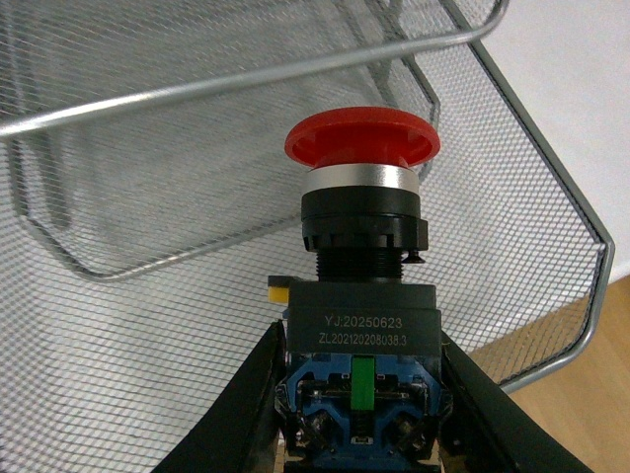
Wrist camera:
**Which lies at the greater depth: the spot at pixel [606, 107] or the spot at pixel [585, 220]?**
the spot at pixel [606, 107]

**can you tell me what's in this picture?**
a red mushroom-shaped push button on a black body is held up at the end of a gripper, above some silvery wire mesh trays or baskets.

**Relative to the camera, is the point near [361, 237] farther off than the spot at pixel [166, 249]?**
no

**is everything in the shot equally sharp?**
no, the mesh is blurry in places

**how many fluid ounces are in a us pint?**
there are 16 us fluid ounces in a us pint.

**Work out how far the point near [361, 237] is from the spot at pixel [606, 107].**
approx. 0.300 m

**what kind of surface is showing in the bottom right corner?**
a light brown, wood-like surface

